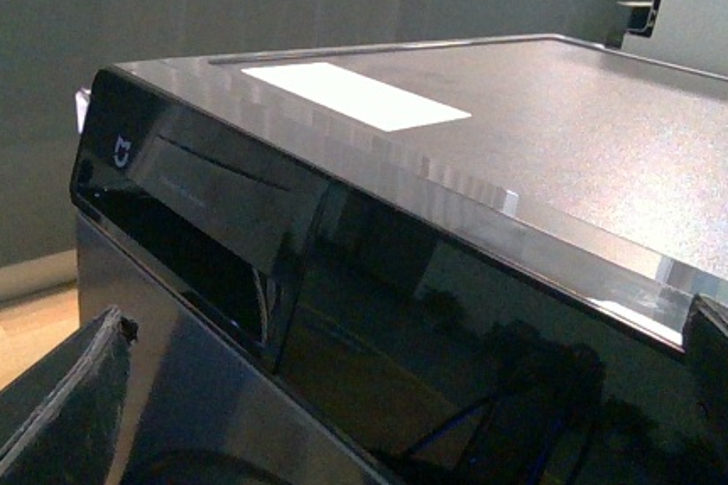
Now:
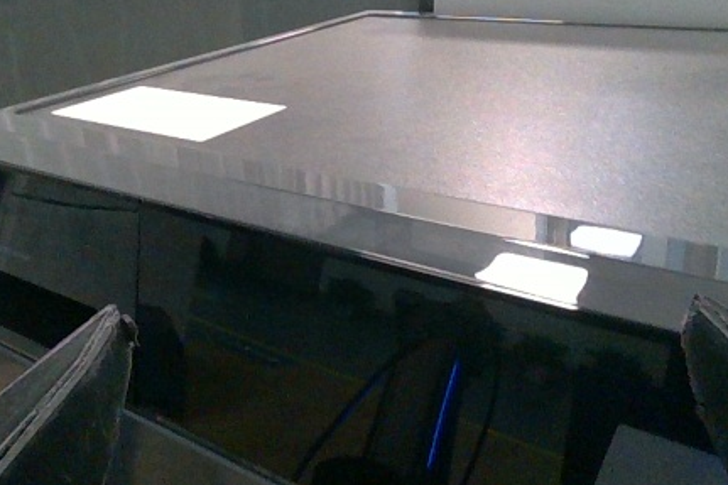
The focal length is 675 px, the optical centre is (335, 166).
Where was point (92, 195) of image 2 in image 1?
[281, 159]
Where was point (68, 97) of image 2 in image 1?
[254, 58]
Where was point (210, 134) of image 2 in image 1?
[396, 126]
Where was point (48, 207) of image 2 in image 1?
[234, 160]
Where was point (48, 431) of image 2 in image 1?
on the gripper
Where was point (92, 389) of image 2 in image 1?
on the gripper
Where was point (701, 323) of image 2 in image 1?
on the gripper
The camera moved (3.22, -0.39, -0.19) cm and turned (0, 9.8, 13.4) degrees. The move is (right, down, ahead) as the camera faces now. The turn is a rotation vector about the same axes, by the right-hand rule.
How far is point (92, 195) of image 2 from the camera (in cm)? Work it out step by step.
In image 1: (281, 159)
Lens distortion: small
Without the rotation = (281, 159) rotated by (0, -9.8, -13.4) degrees = (163, 186)
Parallax in x = 163 - 92 = 71 px
Pixels from centre = 163 - 335 = -172 px
Depth = (focal length · move right - pixels from centre · move ahead) / parallax = (675 · 3.22 - (-172) · (-0.19)) / 71 = (2173.5 - 32.68) / 71 = 2140.82 / 71 = 30.2 cm
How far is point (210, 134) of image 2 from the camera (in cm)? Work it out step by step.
In image 1: (396, 126)
Lens distortion: small
Without the rotation = (396, 126) rotated by (0, -9.8, -13.4) degrees = (270, 126)
Parallax in x = 270 - 210 = 60 px
Pixels from centre = 270 - 335 = -65 px
Depth = (focal length · move right - pixels from centre · move ahead) / parallax = (675 · 3.22 - (-65) · (-0.19)) / 60 = (2173.5 - 12.35) / 60 = 2161.15 / 60 = 36.0 cm
